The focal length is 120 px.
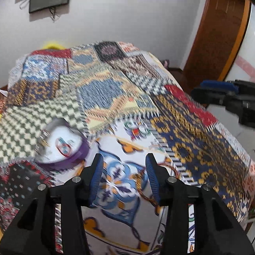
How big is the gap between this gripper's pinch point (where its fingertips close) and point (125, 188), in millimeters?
46

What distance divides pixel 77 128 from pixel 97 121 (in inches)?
1.78

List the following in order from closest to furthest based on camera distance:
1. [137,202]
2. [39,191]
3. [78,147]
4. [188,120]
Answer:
[39,191] → [137,202] → [78,147] → [188,120]

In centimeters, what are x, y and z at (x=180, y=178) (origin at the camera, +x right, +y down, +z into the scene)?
(7.6, 7.4, 15.0)

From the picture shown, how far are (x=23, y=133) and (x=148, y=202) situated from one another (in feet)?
0.920

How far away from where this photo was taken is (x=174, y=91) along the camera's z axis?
0.354 m

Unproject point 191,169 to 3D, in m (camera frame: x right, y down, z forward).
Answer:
(0.099, 0.066, 0.160)

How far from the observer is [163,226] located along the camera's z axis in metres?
0.098

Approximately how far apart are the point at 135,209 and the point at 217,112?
129.5cm

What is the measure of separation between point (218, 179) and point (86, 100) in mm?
319

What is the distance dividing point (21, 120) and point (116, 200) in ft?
0.910

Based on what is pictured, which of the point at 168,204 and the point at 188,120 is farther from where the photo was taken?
the point at 188,120

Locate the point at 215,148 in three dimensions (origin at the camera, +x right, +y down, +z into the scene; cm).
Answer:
(19.0, 4.4, 20.6)

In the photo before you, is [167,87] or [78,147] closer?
[78,147]

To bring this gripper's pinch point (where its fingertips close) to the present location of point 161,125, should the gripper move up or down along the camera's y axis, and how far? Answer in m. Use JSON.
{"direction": "up", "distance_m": 0.036}

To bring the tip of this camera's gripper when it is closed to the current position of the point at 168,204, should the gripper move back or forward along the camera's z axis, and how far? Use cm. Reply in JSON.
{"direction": "back", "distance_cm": 6.5}

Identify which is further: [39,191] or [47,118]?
[47,118]

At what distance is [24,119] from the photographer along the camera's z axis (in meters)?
0.215

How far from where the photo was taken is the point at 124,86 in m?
0.300

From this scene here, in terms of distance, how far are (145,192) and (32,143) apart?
0.241m

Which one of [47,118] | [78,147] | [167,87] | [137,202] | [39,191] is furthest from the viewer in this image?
[167,87]

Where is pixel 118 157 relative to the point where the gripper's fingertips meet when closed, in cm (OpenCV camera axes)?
(-1.0, 1.0, 4.1)

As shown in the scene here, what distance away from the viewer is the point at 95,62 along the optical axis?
1.728 feet

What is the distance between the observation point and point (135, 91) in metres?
0.289

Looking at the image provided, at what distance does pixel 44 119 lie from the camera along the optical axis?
0.234 m

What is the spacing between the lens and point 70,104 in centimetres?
26.2

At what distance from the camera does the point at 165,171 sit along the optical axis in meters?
0.089
